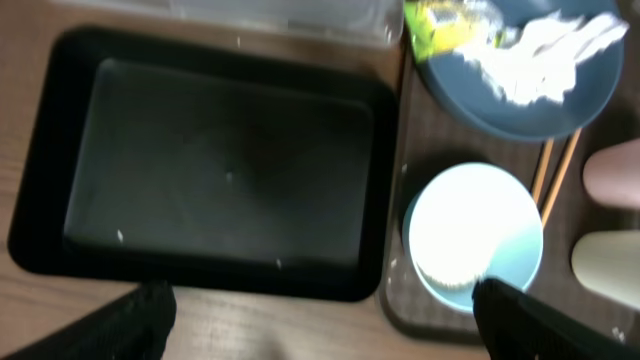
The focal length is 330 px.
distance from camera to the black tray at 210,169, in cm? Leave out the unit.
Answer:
28.5
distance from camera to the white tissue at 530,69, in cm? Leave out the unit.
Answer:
31.0
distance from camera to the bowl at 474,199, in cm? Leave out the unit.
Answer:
31.2
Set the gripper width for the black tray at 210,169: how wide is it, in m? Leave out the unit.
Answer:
0.195
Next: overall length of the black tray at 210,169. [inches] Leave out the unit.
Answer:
10.9
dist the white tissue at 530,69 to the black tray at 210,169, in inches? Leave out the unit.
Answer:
12.4
